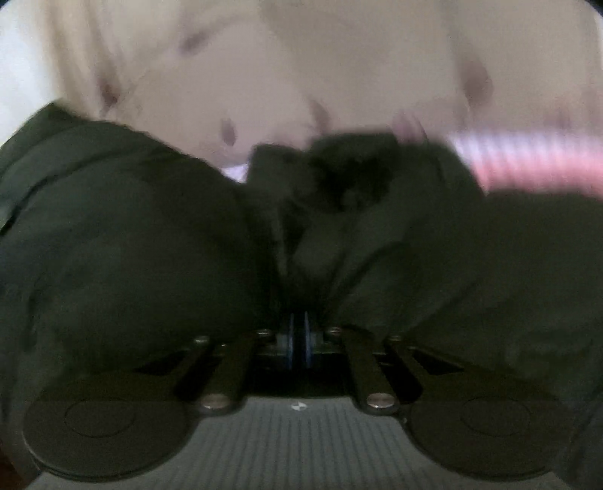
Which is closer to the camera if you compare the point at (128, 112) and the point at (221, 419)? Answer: Comparing the point at (128, 112) and the point at (221, 419), the smaller distance from the camera belongs to the point at (221, 419).
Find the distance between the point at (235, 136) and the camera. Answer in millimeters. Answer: The point at (235, 136) sits 563 mm from the camera.
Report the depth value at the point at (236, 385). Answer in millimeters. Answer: The camera sees the point at (236, 385) at a depth of 62 mm.
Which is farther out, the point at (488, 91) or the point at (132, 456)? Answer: Depth comparison of the point at (488, 91) and the point at (132, 456): the farther is the point at (488, 91).
